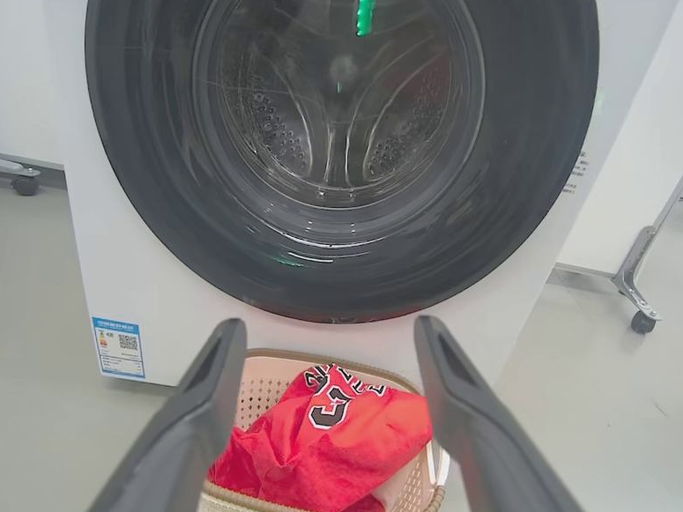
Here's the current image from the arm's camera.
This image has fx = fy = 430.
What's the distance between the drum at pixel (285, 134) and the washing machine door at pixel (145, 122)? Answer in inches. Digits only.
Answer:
6.1
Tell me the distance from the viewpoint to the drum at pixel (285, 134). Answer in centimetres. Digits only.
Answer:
51.5
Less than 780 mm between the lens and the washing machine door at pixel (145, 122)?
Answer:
Yes
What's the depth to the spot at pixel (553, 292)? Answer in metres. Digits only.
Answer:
1.136
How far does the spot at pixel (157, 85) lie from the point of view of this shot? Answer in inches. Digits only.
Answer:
17.2
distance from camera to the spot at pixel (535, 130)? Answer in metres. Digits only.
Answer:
0.434
